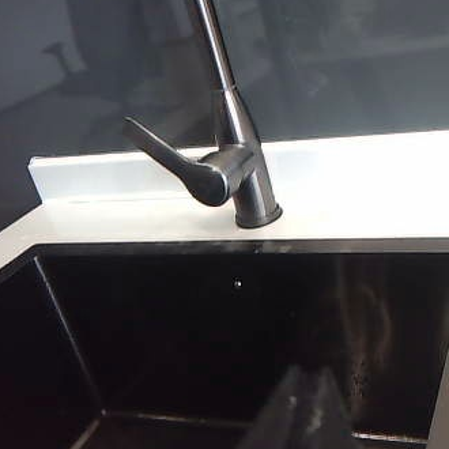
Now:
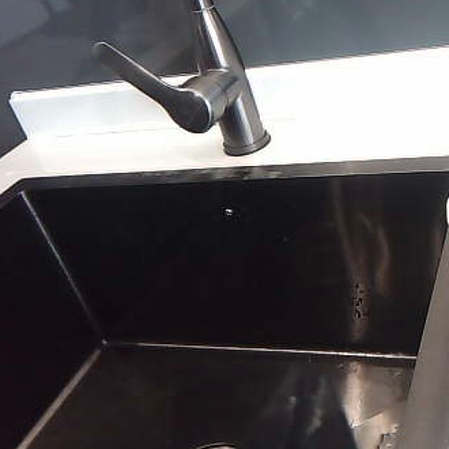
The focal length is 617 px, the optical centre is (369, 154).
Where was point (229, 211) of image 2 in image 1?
[238, 284]
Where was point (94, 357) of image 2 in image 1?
[93, 428]
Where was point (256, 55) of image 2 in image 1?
[271, 129]
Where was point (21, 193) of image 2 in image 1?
[34, 259]
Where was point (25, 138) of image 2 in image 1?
[40, 202]
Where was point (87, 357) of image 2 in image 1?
[86, 427]
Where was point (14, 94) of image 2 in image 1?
[33, 159]
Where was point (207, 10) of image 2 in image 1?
[229, 89]
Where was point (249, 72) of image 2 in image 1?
[265, 147]
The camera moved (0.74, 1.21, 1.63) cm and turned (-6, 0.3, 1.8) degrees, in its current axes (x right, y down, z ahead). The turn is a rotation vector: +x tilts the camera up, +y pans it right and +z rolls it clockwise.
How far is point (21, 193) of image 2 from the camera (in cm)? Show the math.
Match in image 1: (34, 259)
Lens distortion: small
Corrected for the turn = (34, 259) rotated by (6, -0.3, -1.8) degrees = (37, 204)
Disparity in x = 37 - 21 = 16 px
Pixels from centre = 37 - 369 = -332 px
Depth = (focal length * move right - pixels from centre * move ahead) / disparity = (617 * 0.74 - (-332) * 1.63) / 16 = (456.58 - (-541.16)) / 16 = 997.74 / 16 = 62.4 cm
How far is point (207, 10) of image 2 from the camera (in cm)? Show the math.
Match in image 1: (229, 89)
Lens distortion: small
Corrected for the turn = (229, 89) rotated by (6, -0.3, -1.8) degrees = (220, 27)
Disparity in y = 27 - 10 = 17 px
Pixels from centre = 27 - 154 = -127 px
Depth = (focal length * move down - pixels from centre * move ahead) / disparity = (617 * 1.21 - (-127) * 1.63) / 17 = (746.57 - (-207.01)) / 17 = 953.58 / 17 = 56.1 cm
